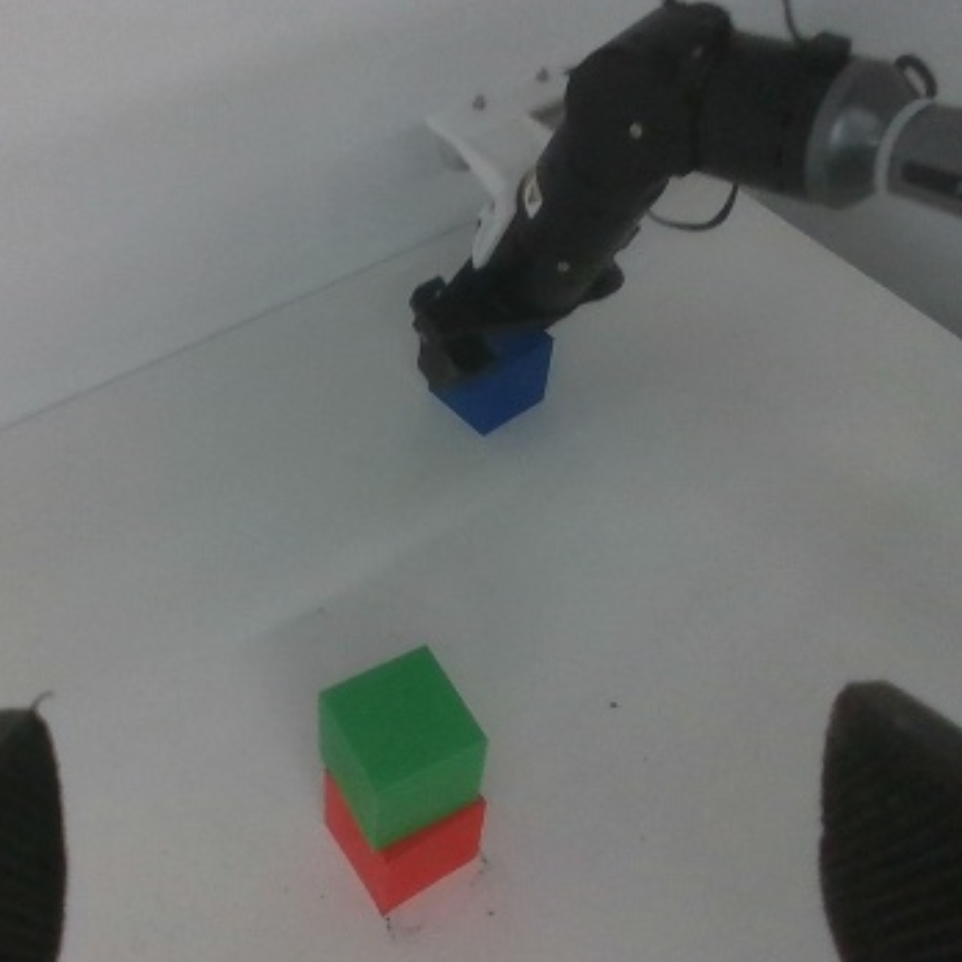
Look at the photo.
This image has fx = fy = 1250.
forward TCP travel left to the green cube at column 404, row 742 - 31.5 centimetres
